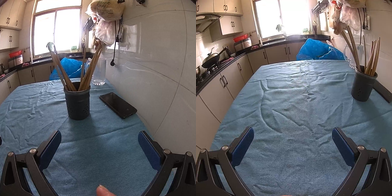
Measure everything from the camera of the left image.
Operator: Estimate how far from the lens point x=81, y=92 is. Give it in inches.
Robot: 9.5 inches.
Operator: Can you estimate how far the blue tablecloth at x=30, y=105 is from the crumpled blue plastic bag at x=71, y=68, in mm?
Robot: 603 millimeters.
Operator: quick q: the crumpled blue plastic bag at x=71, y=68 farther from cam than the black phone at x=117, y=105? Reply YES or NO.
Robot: YES.
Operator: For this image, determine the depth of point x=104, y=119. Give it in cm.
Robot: 29.2 centimeters.
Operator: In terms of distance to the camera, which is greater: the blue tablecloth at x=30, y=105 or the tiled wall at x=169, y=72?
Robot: The blue tablecloth.
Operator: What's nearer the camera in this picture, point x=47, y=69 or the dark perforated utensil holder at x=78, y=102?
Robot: The dark perforated utensil holder at x=78, y=102.
